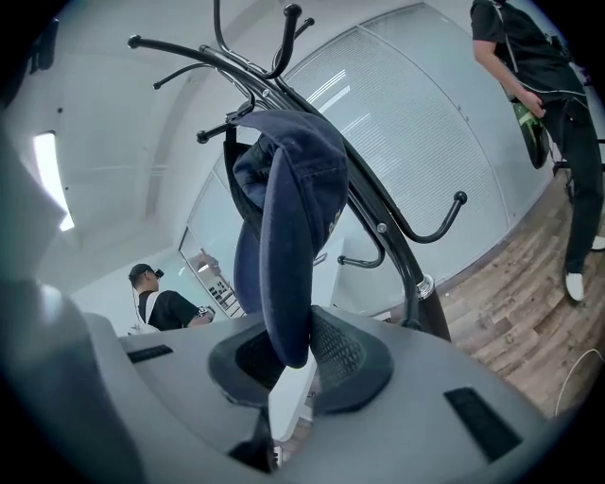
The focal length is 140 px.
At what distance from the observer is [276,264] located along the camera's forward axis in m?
0.075

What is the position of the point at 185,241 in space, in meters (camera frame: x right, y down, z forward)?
(-1.926, 0.041, 1.943)

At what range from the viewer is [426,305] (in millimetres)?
153

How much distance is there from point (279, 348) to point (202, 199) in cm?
198.6

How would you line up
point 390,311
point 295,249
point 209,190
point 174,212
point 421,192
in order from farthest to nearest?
point 174,212 → point 209,190 → point 390,311 → point 421,192 → point 295,249

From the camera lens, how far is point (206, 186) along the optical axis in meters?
1.444

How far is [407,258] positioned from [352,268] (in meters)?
1.046

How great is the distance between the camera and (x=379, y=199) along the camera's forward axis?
15.2cm

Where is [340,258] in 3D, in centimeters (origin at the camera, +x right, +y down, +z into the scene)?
(7.7, 4.1, 29.2)

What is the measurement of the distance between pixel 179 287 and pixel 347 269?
104.22 inches

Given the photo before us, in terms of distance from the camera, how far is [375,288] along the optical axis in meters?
1.123

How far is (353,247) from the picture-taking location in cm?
107.1

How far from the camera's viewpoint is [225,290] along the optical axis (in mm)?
2187

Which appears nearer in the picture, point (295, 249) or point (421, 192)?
point (295, 249)

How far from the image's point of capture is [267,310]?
0.074 metres

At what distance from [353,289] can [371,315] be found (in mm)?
332

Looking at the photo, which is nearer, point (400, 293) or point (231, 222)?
point (400, 293)

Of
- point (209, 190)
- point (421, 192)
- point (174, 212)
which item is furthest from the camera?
point (174, 212)

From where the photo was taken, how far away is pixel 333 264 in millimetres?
747

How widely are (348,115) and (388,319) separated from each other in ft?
5.391

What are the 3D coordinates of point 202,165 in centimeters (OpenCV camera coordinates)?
(-114.7, -83.0, 131.9)

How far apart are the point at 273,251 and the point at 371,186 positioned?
139mm

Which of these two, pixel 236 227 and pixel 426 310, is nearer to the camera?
pixel 426 310
